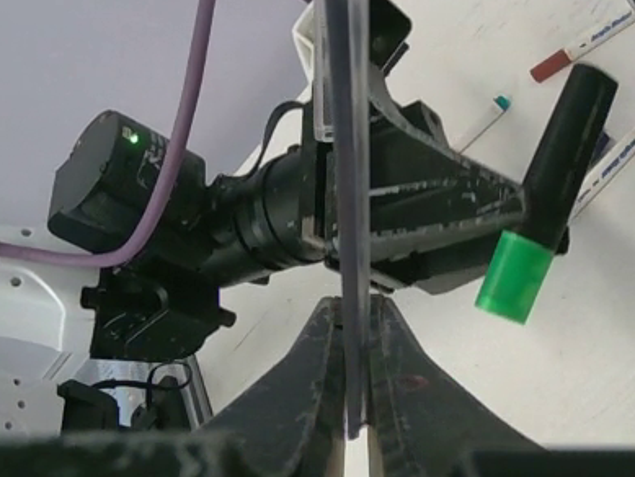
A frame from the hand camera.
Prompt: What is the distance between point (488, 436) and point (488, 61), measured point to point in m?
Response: 0.560

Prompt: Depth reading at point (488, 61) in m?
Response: 0.591

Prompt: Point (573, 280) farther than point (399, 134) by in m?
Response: 0.146

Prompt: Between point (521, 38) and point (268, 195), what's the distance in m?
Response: 0.329

